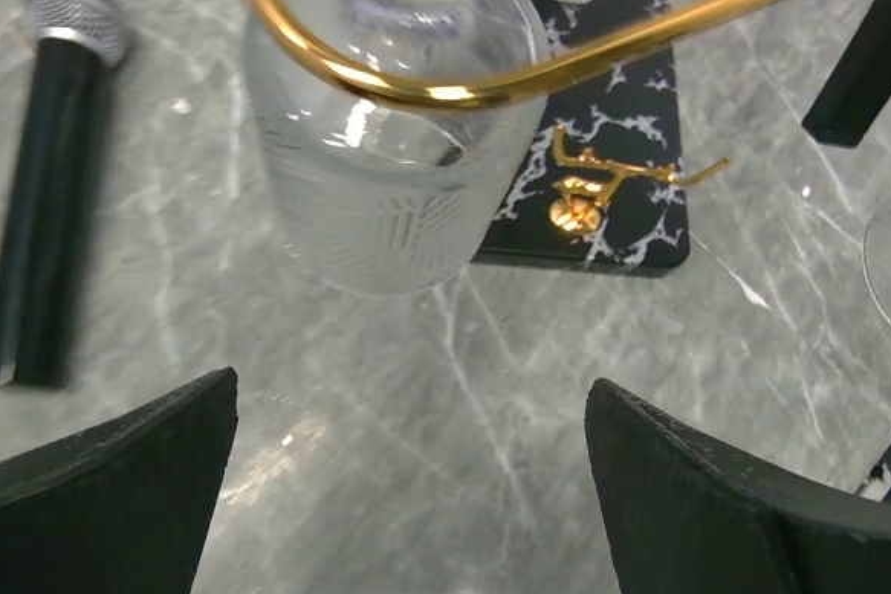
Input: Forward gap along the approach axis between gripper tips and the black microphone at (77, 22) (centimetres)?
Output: About 23.8 centimetres.
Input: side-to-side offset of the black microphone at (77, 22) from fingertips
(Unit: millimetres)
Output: 187 millimetres left.
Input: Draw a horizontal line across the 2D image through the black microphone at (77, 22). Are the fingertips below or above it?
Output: Below.
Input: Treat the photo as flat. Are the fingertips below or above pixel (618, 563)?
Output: Above.
